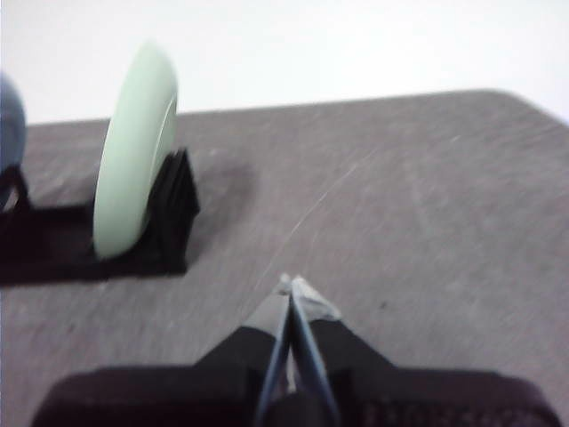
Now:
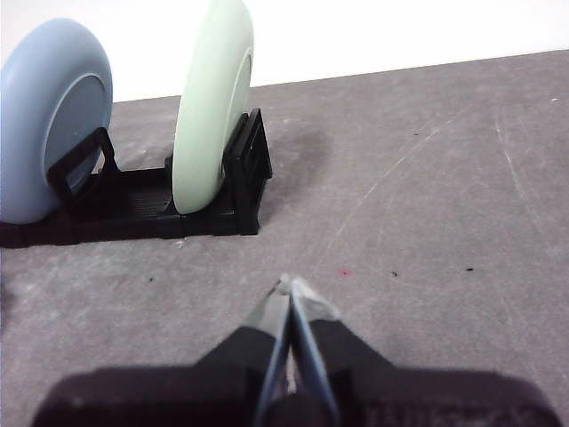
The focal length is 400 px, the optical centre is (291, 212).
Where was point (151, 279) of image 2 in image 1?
[72, 328]
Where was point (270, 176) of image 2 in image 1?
[198, 212]
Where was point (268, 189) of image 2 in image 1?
[196, 226]
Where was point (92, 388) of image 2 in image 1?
on the gripper
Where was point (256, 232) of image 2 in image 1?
[184, 273]
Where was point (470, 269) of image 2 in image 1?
[384, 305]
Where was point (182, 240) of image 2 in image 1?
[105, 285]
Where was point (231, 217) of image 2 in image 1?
[157, 259]
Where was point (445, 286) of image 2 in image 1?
[363, 323]
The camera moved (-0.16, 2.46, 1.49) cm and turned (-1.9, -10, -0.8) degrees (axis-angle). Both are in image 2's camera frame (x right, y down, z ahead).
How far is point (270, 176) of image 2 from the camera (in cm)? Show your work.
Same point in image 1: (198, 212)
Lens distortion: small
With the camera's turn undone = (198, 212) rotated by (1.9, 10, 0.8) degrees = (269, 198)
Disparity in y = 198 - 176 = 22 px
Pixels from centre = 198 - 212 = -14 px
Depth = (focal length · move down - pixels from centre · move ahead) / disparity = (400 · 2.46 - (-14) · 1.49) / 22 = (984 - (-20.86)) / 22 = 1004.86 / 22 = 45.7 cm
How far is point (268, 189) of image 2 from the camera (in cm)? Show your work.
Same point in image 1: (196, 226)
Lens distortion: small
With the camera's turn undone = (196, 226) rotated by (1.9, 10, 0.8) degrees = (267, 212)
Disparity in y = 212 - 189 = 23 px
Pixels from centre = 212 - 212 = 0 px
Depth = (focal length · move down - pixels from centre · move ahead) / disparity = (400 · 2.46 - 0 · 1.49) / 23 = (984 - 0) / 23 = 984 / 23 = 42.8 cm
